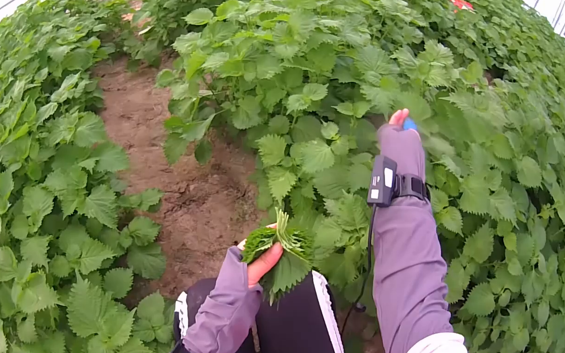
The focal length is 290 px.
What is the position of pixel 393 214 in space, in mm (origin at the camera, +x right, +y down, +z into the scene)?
(158, 51, 381)

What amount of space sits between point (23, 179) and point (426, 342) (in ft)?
2.919

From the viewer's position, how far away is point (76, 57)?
772mm

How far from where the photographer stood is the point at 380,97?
0.559m

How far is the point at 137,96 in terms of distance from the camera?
1119 millimetres

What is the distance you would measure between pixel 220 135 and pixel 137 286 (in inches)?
23.70

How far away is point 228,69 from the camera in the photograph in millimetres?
593

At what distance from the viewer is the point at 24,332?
0.282m

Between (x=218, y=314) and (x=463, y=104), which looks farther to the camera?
(x=463, y=104)

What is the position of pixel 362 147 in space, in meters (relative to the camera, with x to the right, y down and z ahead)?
(0.185, -0.070, 0.643)

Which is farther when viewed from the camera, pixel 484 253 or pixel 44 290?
pixel 484 253

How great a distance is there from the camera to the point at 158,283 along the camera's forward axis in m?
0.775

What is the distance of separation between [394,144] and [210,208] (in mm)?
663

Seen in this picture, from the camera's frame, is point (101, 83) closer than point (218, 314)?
No

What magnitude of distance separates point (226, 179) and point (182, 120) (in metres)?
0.273

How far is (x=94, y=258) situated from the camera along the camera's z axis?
453 mm

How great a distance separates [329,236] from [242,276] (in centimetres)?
21.4

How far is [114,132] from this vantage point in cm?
100.2

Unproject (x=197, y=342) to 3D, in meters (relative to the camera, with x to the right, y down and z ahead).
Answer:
(-0.098, 0.197, 0.288)

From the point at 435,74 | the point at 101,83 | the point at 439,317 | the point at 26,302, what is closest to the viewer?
the point at 439,317

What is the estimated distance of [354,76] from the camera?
0.626m

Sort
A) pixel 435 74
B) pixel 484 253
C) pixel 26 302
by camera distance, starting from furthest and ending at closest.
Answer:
pixel 435 74
pixel 484 253
pixel 26 302

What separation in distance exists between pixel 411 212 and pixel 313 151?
0.758ft
